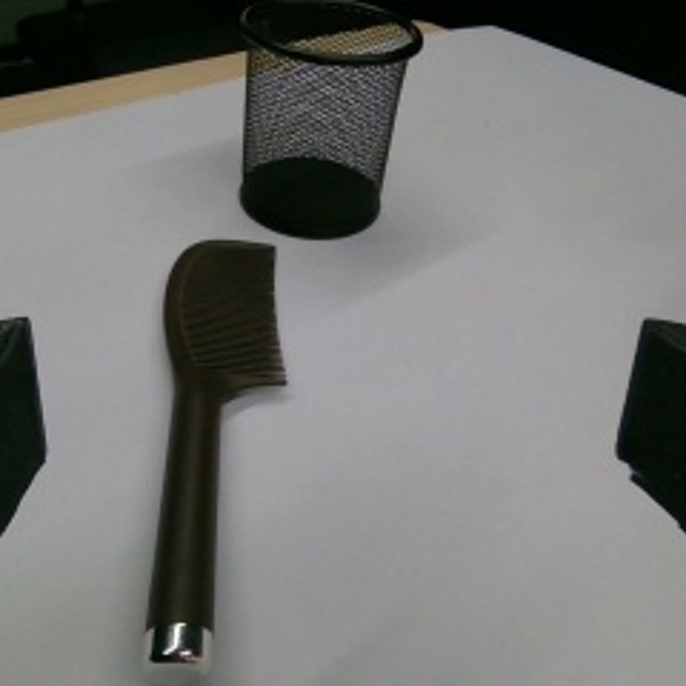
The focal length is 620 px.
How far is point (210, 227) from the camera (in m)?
0.341
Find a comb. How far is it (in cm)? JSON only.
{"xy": [221, 332], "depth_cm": 27.1}
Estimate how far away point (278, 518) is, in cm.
21.4
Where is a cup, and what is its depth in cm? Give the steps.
Location: (335, 152)
Endpoints: (247, 120), (393, 120)
Span in the image = 393 - 247 = 146 px
Physical span ~ 7.3 cm
Distance = focal length * physical span / span in the image = 620 * 7.3 / 146 = 31.0 cm
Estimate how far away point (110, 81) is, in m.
0.524
